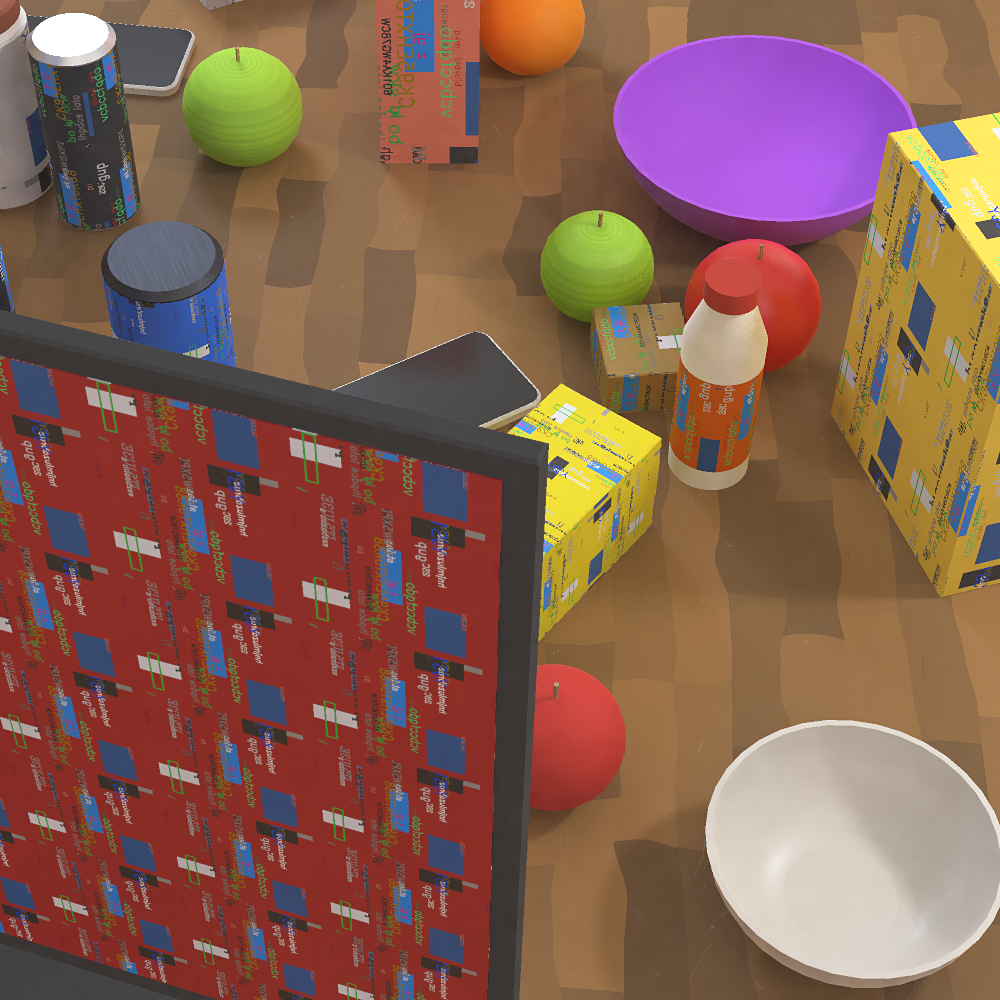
Query: Estimate how far the bottle at [719, 379] lies from the bowl at [854, 853] in the physical scene. Use a full sentence.
Result: The 3D distance between the bowl at [854, 853] and the bottle at [719, 379] comes to 0.262m.
Query: Estimate how far the can at [84, 120] lies from the box at [637, 355] in the physical scene. Use a full sentence.
Result: The 3D distance between the box at [637, 355] and the can at [84, 120] comes to 0.366m.
Query: Estimate how far point [733, 158] lies from point [678, 305] in the physical scene. Use a full sentence.
Result: The 3D distance between point [678, 305] and point [733, 158] comes to 0.186m.
Query: Estimate how far point [459, 20] lies from point [86, 874] in the physical scene. Use a full sentence.
Result: The 3D distance between point [86, 874] and point [459, 20] comes to 0.695m.
Query: Estimate how far point [284, 504] lies from point [645, 336] in the physical scene. Use a full sentence.
Result: The 3D distance between point [645, 336] and point [284, 504] comes to 0.668m.
